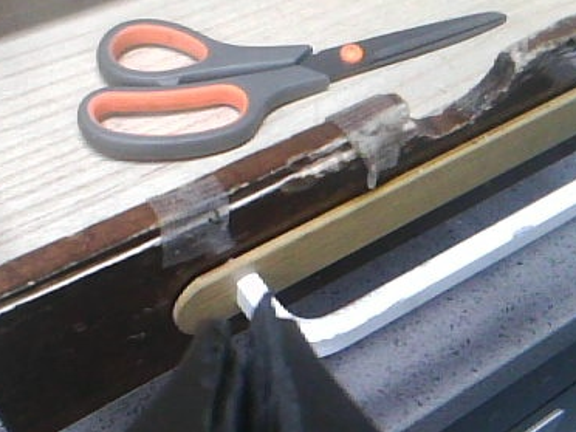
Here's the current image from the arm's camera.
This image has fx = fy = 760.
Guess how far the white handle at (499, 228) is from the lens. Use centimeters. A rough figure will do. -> 24
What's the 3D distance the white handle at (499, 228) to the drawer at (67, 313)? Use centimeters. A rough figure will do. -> 13
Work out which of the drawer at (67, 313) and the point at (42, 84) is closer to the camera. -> drawer at (67, 313)
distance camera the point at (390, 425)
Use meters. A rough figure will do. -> 0.35
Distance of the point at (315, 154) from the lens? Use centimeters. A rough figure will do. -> 21
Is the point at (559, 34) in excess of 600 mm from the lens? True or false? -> False.
